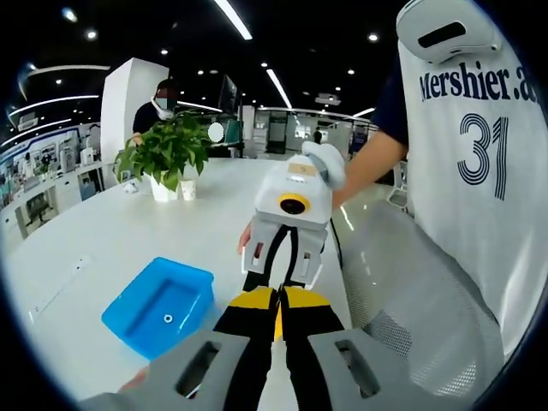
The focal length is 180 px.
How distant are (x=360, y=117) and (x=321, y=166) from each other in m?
6.34

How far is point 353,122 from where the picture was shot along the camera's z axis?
16.343 ft

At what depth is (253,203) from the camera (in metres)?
0.67

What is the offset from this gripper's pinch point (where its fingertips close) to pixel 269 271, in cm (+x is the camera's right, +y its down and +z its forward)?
(-1.1, 0.7, 6.3)

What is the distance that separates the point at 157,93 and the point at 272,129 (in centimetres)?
454.2

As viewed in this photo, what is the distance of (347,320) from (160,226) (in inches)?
20.39

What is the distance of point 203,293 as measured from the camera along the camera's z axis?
22.2 centimetres

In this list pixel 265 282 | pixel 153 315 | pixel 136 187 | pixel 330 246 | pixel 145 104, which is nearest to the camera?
pixel 265 282

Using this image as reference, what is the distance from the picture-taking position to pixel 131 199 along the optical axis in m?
0.62

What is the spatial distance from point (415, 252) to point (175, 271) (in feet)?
1.32

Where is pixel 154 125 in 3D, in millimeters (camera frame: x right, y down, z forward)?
(-469, -316, 528)

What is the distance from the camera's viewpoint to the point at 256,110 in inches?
198.74

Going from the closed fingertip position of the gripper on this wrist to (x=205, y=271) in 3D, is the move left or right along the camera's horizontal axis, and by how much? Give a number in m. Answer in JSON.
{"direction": "left", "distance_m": 0.112}

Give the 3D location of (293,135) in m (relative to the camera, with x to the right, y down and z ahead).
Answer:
(0.524, -2.230, 5.310)

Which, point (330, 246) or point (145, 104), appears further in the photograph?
point (145, 104)

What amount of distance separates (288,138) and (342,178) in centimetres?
560.6

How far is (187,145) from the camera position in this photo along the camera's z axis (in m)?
0.54

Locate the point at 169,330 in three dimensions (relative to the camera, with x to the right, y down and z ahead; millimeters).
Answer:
(-156, 179, 183)

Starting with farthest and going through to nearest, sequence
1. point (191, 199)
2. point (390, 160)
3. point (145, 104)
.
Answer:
point (145, 104)
point (191, 199)
point (390, 160)

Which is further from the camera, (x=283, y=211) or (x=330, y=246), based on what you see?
(x=330, y=246)

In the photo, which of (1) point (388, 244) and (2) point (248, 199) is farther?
(2) point (248, 199)

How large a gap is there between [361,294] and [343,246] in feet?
0.48

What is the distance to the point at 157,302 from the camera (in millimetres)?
223

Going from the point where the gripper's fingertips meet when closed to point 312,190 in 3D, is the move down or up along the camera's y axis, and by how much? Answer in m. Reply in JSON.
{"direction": "up", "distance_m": 0.073}

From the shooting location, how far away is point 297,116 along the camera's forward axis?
5.07 meters

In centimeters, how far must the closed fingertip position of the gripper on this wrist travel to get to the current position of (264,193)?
8.6

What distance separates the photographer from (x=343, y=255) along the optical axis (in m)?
0.39
